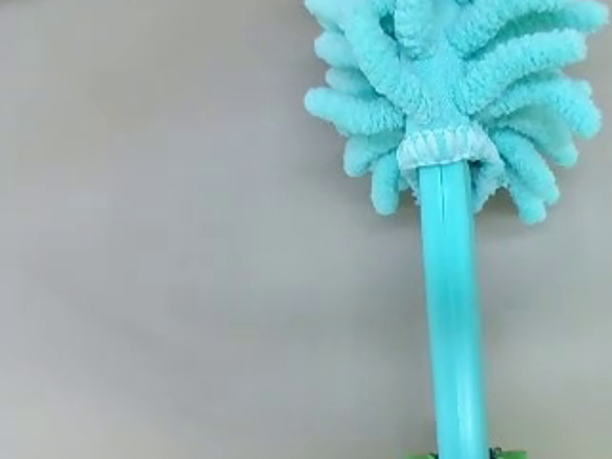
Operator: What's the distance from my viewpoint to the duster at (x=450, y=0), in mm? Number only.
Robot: 132
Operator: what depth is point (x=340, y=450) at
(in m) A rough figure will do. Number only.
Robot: 0.21
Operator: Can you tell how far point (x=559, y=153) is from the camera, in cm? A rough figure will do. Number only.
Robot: 15
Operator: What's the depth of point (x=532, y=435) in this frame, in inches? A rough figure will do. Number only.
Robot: 8
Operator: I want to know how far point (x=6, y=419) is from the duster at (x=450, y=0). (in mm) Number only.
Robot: 204
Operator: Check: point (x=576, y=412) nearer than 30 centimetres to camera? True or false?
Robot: True
